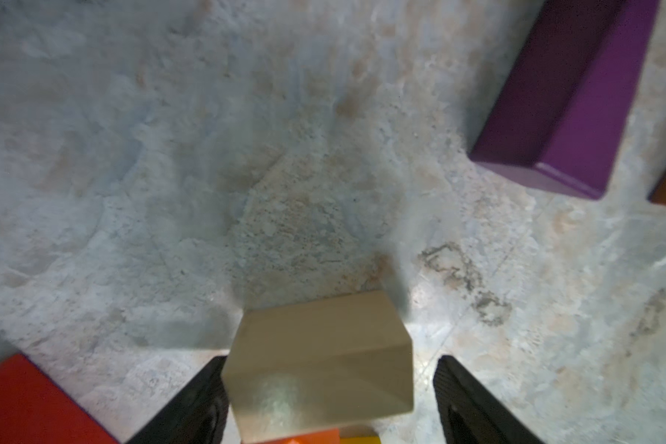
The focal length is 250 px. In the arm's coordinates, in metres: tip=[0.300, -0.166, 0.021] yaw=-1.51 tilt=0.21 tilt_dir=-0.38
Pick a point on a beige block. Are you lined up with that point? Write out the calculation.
Beige block: at (322, 361)
Going straight down, the gripper lands at: (331, 367)
Error right in the image ~ -0.004 m
Error up in the image ~ 0.017 m
Image right, in the arm's axes = (cos(yaw), sin(yaw)) = (cos(-1.51), sin(-1.51)) = (0.061, -0.998)
Image up, in the arm's axes = (-sin(yaw), cos(yaw)) = (0.998, 0.061)
Move = error right * image right + error up * image up = -0.004 * (0.061, -0.998) + 0.017 * (0.998, 0.061) = (0.017, 0.005) m
Target = tip + move = (0.300, -0.166) + (0.017, 0.005) = (0.317, -0.161) m
Distance to move = sqrt(0.017**2 + 0.005**2) = 0.018 m
Lined up (within 0.02 m)? 0.018 < 0.02, so yes
